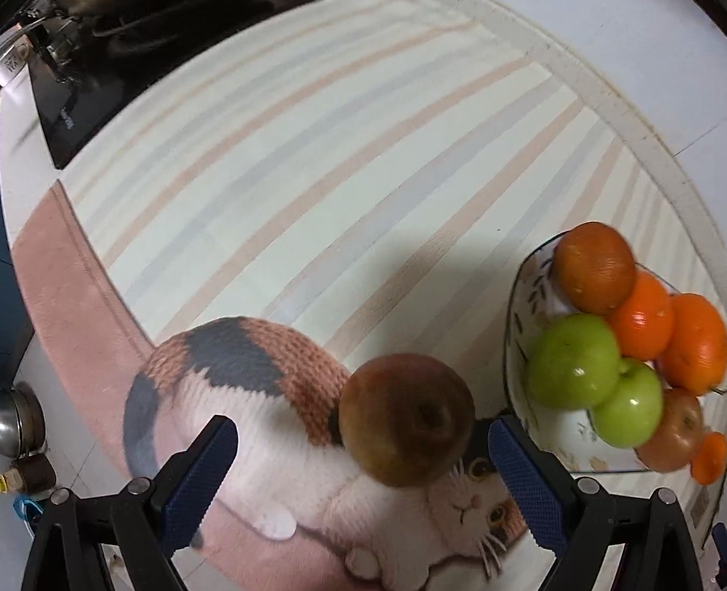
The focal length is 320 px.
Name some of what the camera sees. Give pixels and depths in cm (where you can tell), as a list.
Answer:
- black cooktop (149, 58)
- patterned plate (519, 305): 16.9 cm
- brownish-red apple (407, 417): 11.6 cm

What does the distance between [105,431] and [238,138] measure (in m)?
0.224

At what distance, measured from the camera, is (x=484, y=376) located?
0.180m

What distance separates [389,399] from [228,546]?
0.147m

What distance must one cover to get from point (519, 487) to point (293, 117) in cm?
25.4

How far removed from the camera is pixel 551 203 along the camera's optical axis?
0.708 feet

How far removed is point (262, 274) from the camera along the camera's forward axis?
7.15 inches

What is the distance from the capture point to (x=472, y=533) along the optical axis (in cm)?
15.4

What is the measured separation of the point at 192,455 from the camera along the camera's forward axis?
0.241 ft

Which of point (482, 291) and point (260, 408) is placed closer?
point (260, 408)

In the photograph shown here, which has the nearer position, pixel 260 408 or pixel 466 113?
pixel 260 408

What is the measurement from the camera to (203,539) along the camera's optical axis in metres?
0.138

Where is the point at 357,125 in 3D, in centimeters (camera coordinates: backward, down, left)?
(-21.4, -12.6, 0.4)

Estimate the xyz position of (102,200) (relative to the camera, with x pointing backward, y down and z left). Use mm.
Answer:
(-184, -81, 204)

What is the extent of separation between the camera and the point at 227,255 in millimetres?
183

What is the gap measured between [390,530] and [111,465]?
0.617 ft

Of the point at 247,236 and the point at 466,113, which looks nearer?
the point at 247,236

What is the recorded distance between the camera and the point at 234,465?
0.154m
